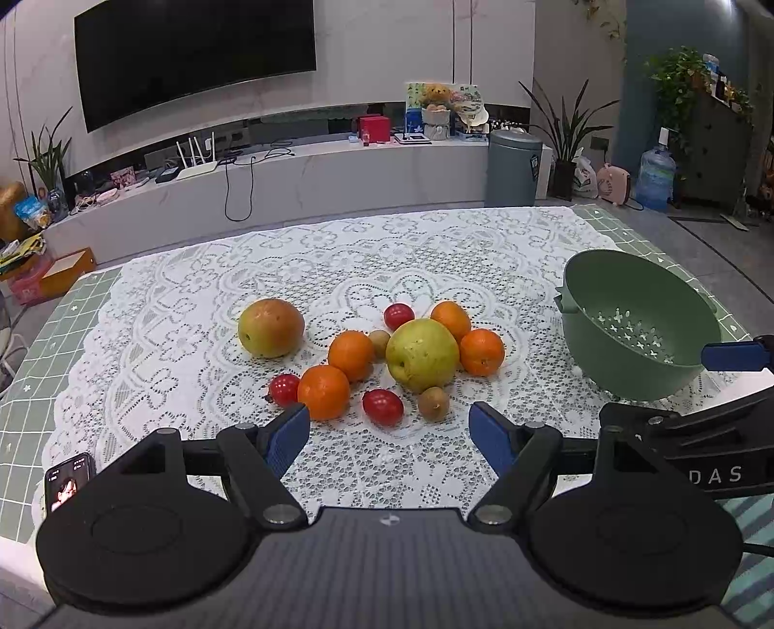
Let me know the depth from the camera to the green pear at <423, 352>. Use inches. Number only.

11.4

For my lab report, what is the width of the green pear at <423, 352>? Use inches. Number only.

2.4

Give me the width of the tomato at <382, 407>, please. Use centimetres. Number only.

3.3

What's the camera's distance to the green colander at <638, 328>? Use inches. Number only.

14.7

